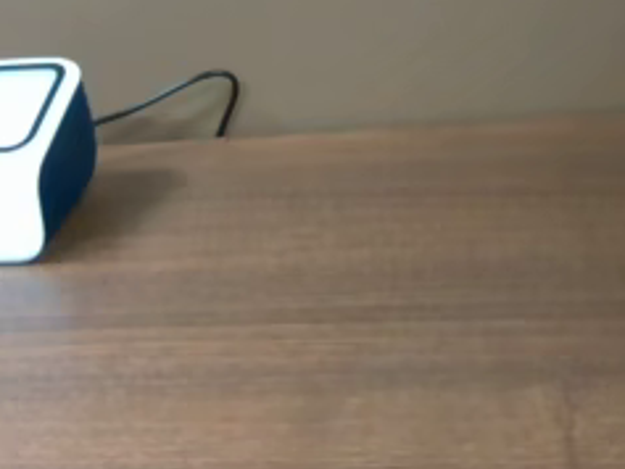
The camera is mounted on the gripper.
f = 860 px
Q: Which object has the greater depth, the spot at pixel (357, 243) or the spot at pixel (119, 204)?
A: The more distant is the spot at pixel (119, 204).
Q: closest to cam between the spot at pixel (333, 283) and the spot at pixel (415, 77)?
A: Looks like the spot at pixel (333, 283).
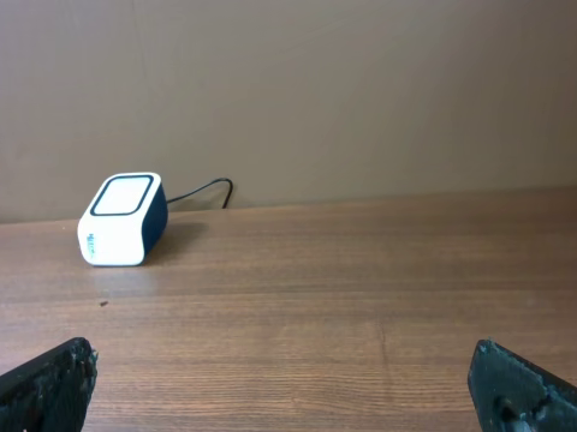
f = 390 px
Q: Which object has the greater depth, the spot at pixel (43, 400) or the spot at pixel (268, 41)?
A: The more distant is the spot at pixel (268, 41).
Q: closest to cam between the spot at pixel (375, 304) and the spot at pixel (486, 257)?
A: Looks like the spot at pixel (375, 304).
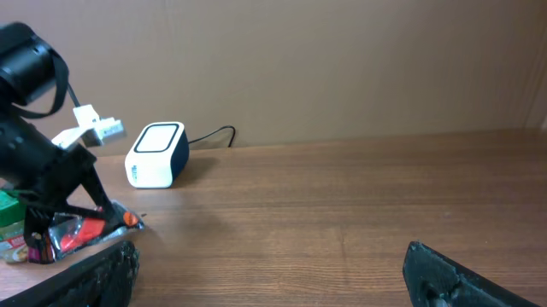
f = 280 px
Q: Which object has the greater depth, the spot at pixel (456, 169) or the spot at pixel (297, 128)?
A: The more distant is the spot at pixel (297, 128).
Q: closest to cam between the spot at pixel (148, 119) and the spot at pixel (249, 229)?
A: Looks like the spot at pixel (249, 229).
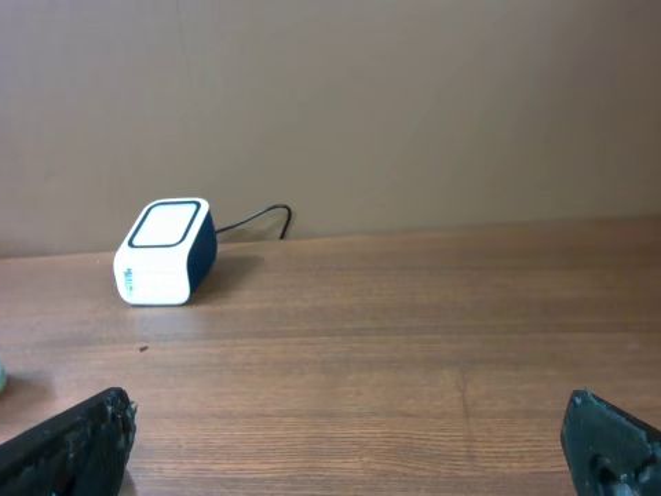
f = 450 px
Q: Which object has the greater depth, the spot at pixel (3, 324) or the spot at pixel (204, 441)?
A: The more distant is the spot at pixel (3, 324).
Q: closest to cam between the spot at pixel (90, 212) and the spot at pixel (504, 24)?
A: Looks like the spot at pixel (504, 24).
